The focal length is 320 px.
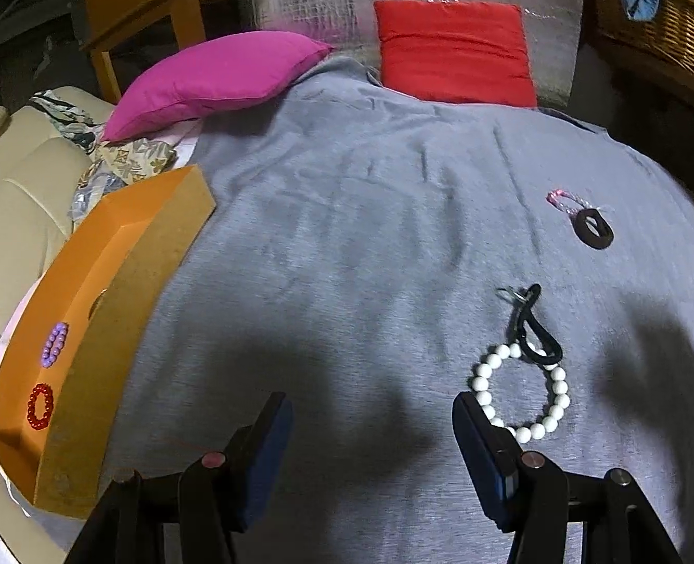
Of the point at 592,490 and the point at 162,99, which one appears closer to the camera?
the point at 592,490

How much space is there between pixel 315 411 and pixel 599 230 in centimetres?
30.9

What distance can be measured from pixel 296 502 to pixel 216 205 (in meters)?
0.329

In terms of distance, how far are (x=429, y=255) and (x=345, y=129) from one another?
319mm

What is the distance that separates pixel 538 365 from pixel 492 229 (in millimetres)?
136

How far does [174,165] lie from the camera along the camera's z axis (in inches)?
20.91

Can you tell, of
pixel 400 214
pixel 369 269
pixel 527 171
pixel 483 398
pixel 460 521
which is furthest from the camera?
pixel 527 171

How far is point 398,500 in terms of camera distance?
14.1 centimetres

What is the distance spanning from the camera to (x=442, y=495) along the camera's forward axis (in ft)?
0.456

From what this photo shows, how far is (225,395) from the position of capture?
0.195m

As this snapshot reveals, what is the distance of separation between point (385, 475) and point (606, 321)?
200 mm

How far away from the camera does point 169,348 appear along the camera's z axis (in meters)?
0.224

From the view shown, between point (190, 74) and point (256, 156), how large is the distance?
20.5 centimetres

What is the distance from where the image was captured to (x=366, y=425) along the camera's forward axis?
0.172 meters

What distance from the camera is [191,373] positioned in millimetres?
208

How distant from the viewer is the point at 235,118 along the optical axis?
0.503 metres

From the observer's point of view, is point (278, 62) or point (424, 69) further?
point (424, 69)

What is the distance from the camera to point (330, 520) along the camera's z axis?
0.138 meters

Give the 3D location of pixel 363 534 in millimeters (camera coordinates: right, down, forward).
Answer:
(6, 133, 131)

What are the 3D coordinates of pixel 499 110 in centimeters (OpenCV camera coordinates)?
(29.6, -35.6, 52.6)

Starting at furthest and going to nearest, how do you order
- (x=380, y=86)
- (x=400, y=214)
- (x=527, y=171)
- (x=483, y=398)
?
1. (x=380, y=86)
2. (x=527, y=171)
3. (x=400, y=214)
4. (x=483, y=398)

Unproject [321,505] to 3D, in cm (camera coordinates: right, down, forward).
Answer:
(-1.6, 12.1, 14.4)
